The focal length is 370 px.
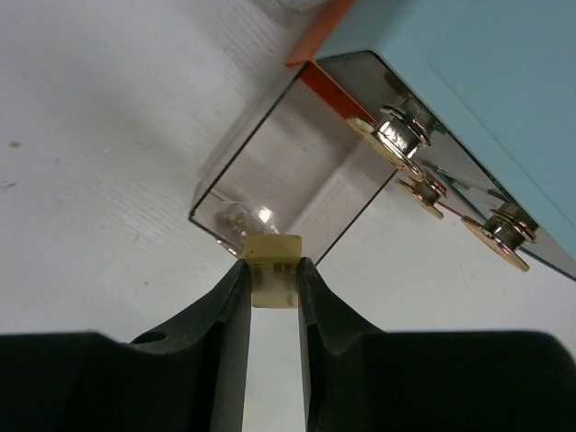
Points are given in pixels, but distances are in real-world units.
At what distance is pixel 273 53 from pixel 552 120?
0.166 m

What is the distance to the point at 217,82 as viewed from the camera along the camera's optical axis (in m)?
0.233

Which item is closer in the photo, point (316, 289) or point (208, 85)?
point (316, 289)

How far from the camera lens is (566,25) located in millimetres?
110

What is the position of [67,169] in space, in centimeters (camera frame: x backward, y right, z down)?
(-23.5, -14.3, -3.0)

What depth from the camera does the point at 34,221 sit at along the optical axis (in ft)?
0.796

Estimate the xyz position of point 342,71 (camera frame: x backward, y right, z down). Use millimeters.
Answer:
(-146, 22, -58)

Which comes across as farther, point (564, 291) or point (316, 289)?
point (564, 291)

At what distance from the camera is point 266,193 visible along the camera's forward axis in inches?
10.47

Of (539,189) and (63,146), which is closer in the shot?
(539,189)

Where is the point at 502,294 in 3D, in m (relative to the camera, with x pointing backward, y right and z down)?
(-0.345, 0.206, 0.075)

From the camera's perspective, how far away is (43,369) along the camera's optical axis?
3.2 cm

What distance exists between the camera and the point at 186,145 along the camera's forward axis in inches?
9.59

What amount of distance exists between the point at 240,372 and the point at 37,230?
0.208 metres

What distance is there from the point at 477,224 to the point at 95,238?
0.788 ft

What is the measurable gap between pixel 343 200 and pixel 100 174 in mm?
172

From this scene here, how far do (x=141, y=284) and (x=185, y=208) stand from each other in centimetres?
7.0

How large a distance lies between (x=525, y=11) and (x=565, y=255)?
0.329 feet

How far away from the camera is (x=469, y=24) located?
104mm

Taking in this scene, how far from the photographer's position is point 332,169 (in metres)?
0.269

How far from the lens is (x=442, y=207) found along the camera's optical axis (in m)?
0.298

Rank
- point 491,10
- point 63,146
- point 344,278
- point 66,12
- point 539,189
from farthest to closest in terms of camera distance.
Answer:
1. point 344,278
2. point 63,146
3. point 66,12
4. point 539,189
5. point 491,10

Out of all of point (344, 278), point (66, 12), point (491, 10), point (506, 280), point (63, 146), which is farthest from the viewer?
point (506, 280)
